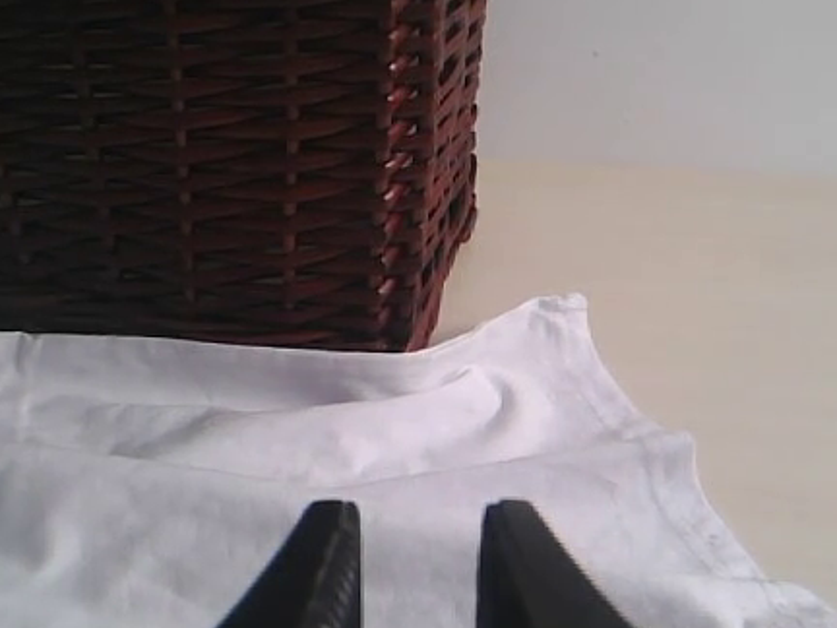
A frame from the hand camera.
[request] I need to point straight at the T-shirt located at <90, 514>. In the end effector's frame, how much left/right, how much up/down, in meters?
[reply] left by 0.117, down by 0.118
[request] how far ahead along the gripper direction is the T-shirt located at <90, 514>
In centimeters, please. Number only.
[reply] 19.9
